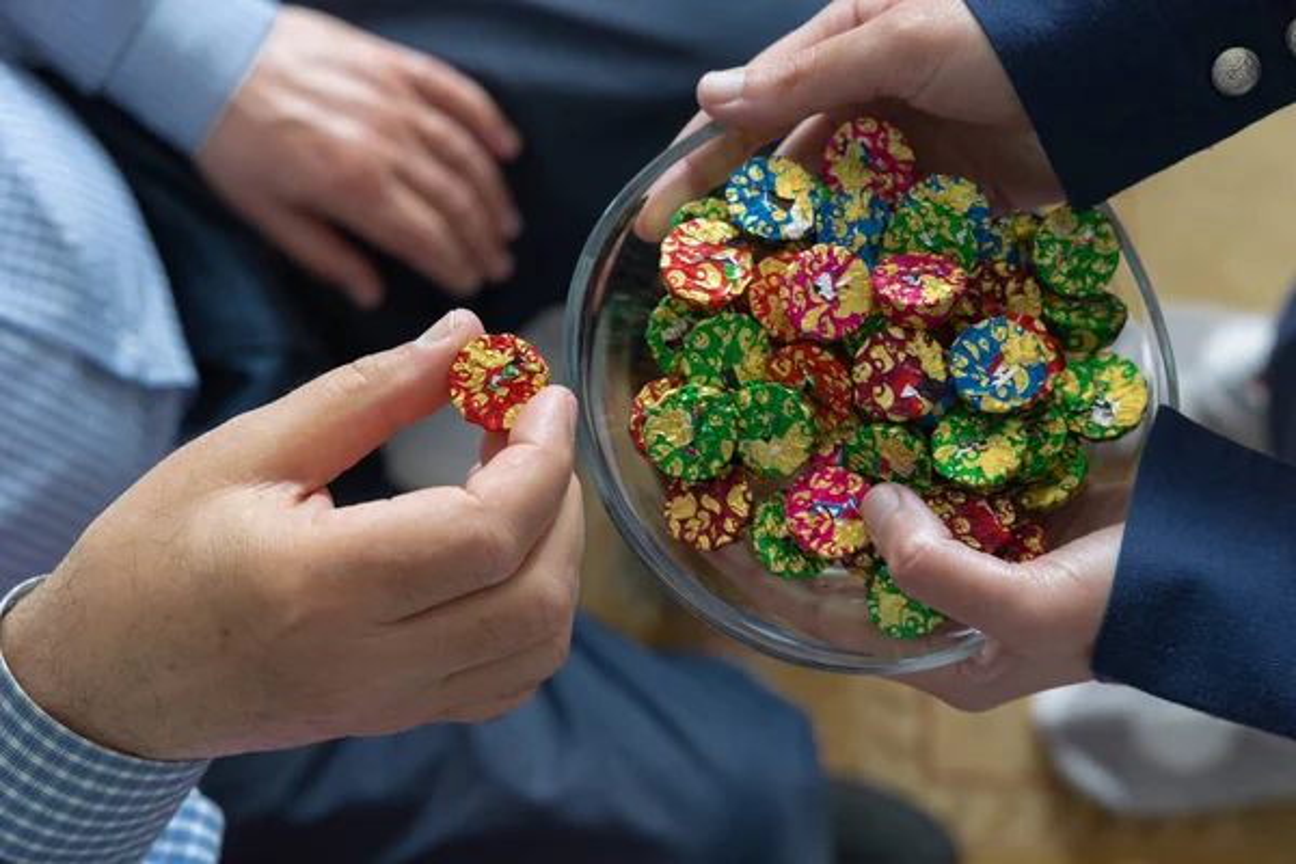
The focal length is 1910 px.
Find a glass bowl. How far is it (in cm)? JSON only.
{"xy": [735, 571], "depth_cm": 56.5}
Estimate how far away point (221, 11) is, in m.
0.635
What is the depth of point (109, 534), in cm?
49.4
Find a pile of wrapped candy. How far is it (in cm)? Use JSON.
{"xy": [880, 361], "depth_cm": 54.8}
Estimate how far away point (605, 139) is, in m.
0.648
